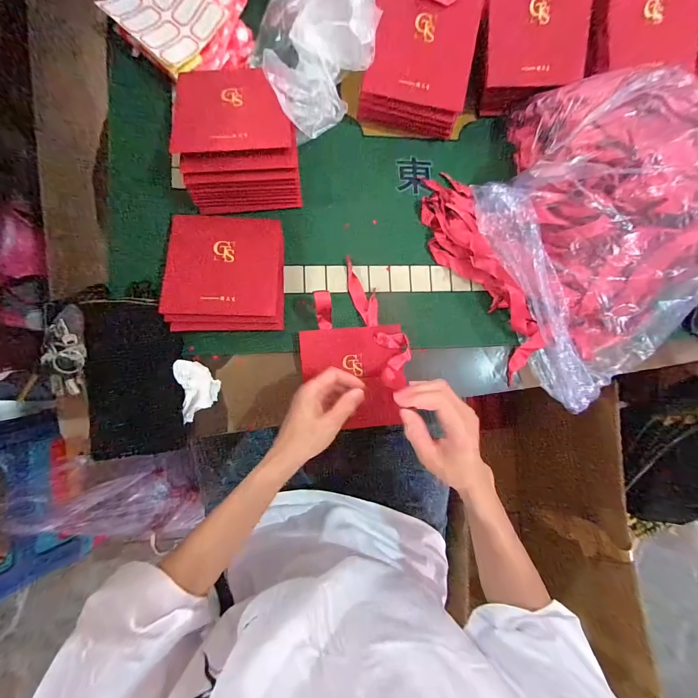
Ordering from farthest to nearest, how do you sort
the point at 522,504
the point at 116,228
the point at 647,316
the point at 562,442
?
the point at 522,504 > the point at 562,442 > the point at 116,228 > the point at 647,316

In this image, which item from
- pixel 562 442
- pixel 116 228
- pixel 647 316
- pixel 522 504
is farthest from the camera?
pixel 522 504

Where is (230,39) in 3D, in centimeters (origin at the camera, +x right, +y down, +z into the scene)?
(-16.2, -42.7, 43.8)

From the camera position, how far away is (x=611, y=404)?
0.57 meters

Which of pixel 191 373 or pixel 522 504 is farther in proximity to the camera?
pixel 522 504

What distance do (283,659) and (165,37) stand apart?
2.320 ft

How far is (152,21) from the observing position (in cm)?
42.7

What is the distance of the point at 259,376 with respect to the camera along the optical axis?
17.92 inches

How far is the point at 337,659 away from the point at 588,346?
1.468 ft

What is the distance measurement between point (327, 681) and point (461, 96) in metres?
0.64

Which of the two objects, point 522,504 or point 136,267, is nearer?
point 136,267

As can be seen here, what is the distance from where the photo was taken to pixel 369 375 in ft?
1.34

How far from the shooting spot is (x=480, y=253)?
43.7 cm

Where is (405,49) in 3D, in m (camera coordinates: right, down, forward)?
(0.075, -0.391, 0.410)

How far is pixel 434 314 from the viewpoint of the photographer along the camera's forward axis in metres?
0.48

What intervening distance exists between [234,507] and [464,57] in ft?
2.01

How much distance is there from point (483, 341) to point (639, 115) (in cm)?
30.8

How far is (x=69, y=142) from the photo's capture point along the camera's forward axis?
1.410 feet

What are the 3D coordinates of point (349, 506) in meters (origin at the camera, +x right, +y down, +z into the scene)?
(0.002, 0.243, 0.499)

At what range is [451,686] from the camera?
0.833 ft

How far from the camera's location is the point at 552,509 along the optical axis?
2.309ft

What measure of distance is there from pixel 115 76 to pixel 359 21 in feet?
1.13

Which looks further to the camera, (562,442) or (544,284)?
(562,442)
